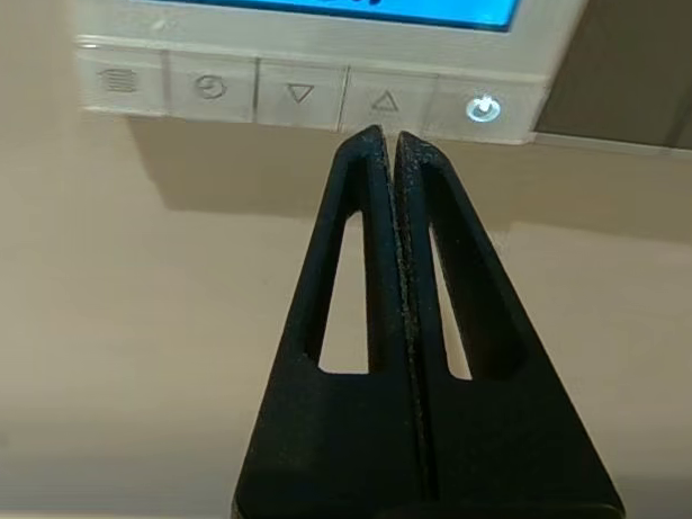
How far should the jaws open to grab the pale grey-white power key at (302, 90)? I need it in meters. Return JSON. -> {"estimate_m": 0.016}
